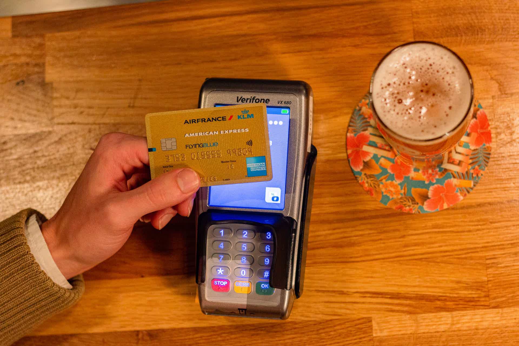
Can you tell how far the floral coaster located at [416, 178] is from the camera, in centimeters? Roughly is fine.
It's roughly 49 centimeters from the lens.
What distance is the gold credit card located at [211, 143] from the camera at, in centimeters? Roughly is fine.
44 centimeters or so.
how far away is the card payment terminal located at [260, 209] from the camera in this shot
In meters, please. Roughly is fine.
0.47 meters from the camera.
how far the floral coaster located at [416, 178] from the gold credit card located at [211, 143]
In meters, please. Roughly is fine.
My estimate is 0.16 meters.
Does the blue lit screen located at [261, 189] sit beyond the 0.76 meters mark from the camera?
no
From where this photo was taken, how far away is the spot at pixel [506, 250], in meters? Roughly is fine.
That's 0.48 meters.
